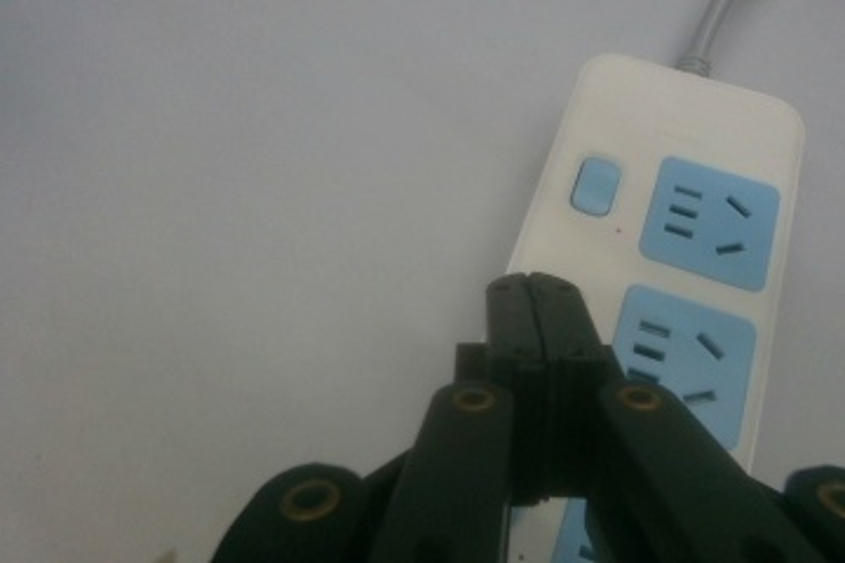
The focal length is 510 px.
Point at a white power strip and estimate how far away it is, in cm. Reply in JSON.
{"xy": [644, 235], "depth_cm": 13.9}
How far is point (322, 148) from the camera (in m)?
0.182
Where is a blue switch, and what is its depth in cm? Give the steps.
Location: (595, 186)
Endpoints: (576, 180), (613, 192)
Size in pixels = √((613 - 576)² + (192 - 180)²) = 39 px
Physical size ≈ 1.1 cm
Depth = focal length · physical size / size in pixels = 510 · 1.1 / 39 = 14.4 cm
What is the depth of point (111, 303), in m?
0.161
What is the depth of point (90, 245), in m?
0.167
